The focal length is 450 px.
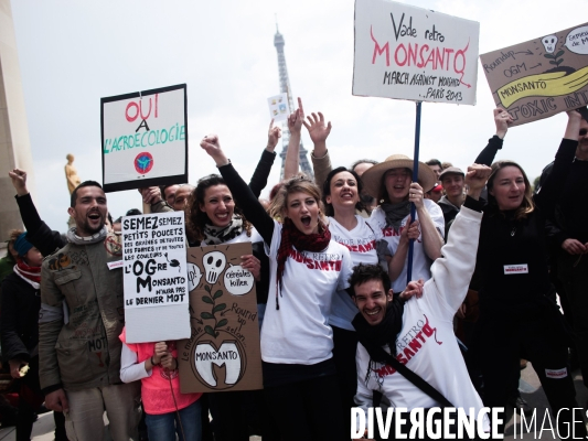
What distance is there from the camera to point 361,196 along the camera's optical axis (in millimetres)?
4074

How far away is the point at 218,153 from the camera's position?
3.05 meters

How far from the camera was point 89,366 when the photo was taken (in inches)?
120

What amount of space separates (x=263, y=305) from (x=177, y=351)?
2.13ft

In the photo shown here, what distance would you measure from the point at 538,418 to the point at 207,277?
3.29 m

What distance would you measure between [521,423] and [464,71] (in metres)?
3.06

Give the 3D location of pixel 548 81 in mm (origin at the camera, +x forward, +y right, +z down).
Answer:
(3682, 2107, -1154)

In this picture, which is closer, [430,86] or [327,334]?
[327,334]

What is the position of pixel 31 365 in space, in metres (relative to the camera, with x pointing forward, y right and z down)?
(4.18, -2.38, 1.32)

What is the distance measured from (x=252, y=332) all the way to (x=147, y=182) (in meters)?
1.32

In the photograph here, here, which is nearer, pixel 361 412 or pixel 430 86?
pixel 361 412

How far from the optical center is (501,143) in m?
3.43

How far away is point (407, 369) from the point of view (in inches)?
106

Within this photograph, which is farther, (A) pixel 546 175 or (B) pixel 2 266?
(B) pixel 2 266

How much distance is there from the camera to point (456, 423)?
8.47ft

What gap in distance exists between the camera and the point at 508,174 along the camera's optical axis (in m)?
3.23

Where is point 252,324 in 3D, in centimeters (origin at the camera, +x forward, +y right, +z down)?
(300, -28, 69)

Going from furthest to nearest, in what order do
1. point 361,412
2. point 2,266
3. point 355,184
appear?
1. point 2,266
2. point 355,184
3. point 361,412

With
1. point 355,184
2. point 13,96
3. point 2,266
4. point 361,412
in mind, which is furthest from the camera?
point 13,96

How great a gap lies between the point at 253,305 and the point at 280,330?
32 cm

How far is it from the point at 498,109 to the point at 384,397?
97.7 inches

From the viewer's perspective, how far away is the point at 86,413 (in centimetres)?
308

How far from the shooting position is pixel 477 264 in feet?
11.2
